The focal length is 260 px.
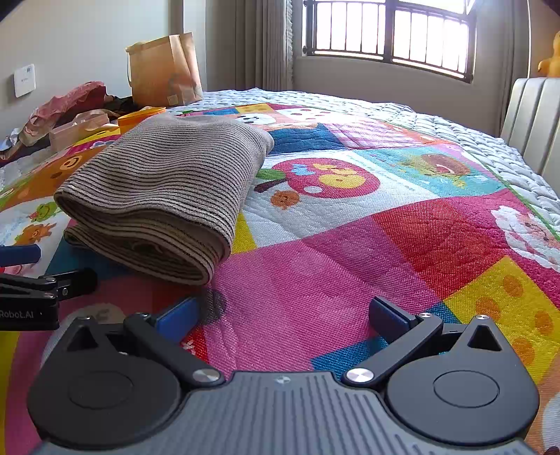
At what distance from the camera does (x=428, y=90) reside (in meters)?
1.471

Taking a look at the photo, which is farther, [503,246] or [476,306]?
[503,246]

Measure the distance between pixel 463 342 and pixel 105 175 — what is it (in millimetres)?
239

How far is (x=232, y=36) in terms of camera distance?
179.6 cm

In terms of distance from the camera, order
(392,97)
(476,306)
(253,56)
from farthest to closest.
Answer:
(253,56)
(392,97)
(476,306)

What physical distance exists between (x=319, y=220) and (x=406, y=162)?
0.760ft

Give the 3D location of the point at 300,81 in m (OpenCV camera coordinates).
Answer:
(0.155, -1.312, 1.921)

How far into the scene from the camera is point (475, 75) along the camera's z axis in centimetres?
119.7

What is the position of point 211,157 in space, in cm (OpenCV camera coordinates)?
(-5.4, -6.1, 18.8)

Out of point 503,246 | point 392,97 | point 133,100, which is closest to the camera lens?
point 503,246

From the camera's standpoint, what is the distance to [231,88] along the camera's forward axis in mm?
2079

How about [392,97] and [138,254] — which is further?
[392,97]

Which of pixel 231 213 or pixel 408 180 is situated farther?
pixel 408 180

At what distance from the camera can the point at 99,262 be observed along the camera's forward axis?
0.173 meters

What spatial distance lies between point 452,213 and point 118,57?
1.821m

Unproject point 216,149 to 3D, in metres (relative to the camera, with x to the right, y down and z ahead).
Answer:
(-0.053, -0.070, 0.197)

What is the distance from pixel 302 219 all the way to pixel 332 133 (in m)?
0.268

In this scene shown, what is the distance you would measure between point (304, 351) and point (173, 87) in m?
1.139

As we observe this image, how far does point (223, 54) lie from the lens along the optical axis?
6.022 feet

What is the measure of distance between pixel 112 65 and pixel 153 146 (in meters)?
1.593

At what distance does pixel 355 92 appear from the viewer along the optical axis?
5.772ft

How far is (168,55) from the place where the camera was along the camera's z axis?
0.803 m

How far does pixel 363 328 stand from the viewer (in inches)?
5.42
